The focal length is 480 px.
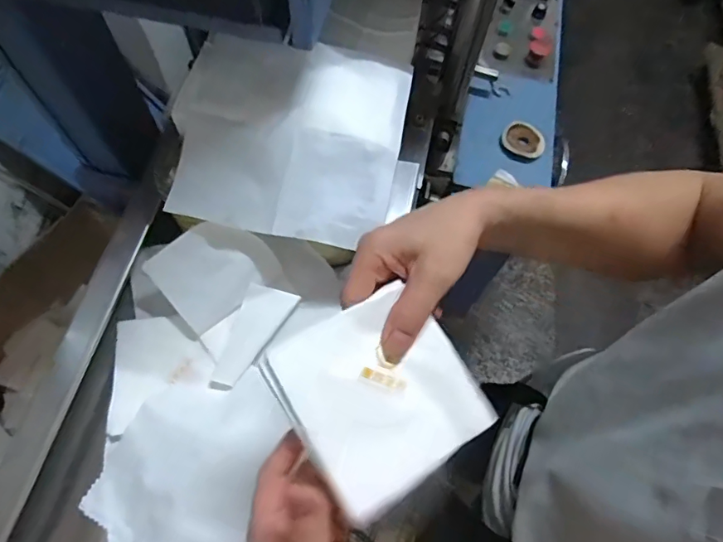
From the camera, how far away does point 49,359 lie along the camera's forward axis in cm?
83.8

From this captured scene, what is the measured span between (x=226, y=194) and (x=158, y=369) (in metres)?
0.19

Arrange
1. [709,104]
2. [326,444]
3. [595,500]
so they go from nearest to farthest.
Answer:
1. [326,444]
2. [595,500]
3. [709,104]

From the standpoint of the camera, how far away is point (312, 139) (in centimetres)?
49.4

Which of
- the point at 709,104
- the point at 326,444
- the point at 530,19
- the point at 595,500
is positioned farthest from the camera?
the point at 709,104

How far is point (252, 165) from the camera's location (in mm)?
490

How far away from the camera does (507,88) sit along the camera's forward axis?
2.932 ft

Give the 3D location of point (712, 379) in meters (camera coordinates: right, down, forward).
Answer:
(0.210, 0.065, 0.286)

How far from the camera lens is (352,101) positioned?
51.0cm

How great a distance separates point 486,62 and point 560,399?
689 mm

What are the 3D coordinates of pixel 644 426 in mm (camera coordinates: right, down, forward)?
(189, 104, 320)

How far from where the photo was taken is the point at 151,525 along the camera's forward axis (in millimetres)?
428

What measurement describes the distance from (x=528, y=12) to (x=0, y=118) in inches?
46.61

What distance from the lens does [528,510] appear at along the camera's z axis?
0.40 meters

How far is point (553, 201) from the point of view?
1.215 ft

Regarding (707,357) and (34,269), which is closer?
(707,357)

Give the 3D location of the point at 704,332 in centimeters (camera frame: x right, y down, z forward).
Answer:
(21.9, 4.0, 30.6)

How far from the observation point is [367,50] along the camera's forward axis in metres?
0.54

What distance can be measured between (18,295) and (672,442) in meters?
0.92

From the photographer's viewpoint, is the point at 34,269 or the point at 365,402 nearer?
the point at 365,402

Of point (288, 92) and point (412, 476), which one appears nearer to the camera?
point (412, 476)

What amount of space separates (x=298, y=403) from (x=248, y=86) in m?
0.36

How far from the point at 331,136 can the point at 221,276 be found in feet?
0.61
